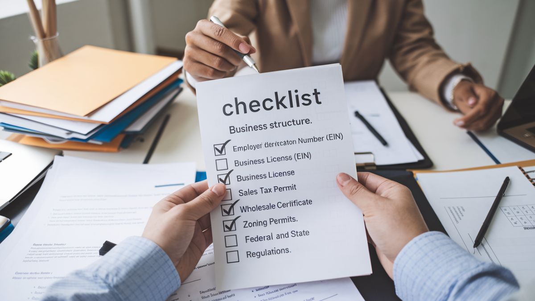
> what is distance of the silver pen @ (241, 55) to the camera
(in mm) No need to be exact.
722 mm
> How much distance lies between the checklist paper @ (281, 178) and the silver pen @ (241, 55), point to point? (in mm) No need to be exact.
239 mm
> depth of the black pen on desk @ (491, 213)
(in mm) No need to be exact.
666 mm
> What's the distance from my viewpoint to the checklist paper @ (281, 178)? (in mm) No need to be exact.
601 mm
> Check which of the point at (41, 110) and the point at (286, 125) is farther from the camera.
The point at (41, 110)
> Give me the range from the camera to the point at (371, 112). (in mm) No need to be exact.
946 mm
